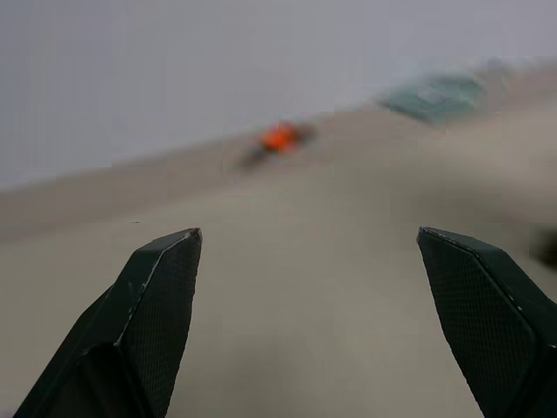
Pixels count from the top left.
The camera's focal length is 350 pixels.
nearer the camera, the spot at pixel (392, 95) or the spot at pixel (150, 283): spot at pixel (150, 283)
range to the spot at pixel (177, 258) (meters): 0.08
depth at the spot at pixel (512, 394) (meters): 0.06
